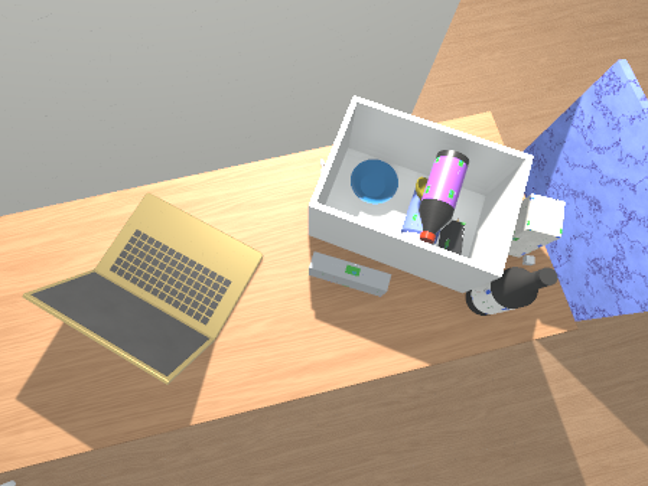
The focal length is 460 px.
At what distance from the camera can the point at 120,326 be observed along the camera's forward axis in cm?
89.6

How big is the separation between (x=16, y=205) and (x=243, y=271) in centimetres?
122.6

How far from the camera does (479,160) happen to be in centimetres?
98.7

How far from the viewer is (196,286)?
1.041 meters

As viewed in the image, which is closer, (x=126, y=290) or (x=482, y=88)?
(x=126, y=290)

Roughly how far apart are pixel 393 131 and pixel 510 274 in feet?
1.248

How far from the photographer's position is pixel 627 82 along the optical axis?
3.636 feet

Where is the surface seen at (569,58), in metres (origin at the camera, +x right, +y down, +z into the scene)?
(1.208, -0.914, 2.263)

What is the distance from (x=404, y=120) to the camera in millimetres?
941

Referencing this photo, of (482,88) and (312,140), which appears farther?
(482,88)

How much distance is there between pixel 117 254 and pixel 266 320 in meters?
0.381

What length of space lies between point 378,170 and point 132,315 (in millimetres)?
651

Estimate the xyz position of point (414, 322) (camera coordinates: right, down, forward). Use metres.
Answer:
(0.202, 0.177, 1.054)

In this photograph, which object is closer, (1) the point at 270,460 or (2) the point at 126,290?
(2) the point at 126,290

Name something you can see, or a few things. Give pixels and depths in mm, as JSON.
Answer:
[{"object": "box", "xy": [349, 274], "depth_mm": 982}, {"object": "bowl", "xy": [374, 180], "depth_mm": 1125}]

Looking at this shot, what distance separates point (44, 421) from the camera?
97.4 centimetres

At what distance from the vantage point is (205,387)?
100.3cm

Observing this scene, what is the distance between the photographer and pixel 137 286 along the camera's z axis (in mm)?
1036
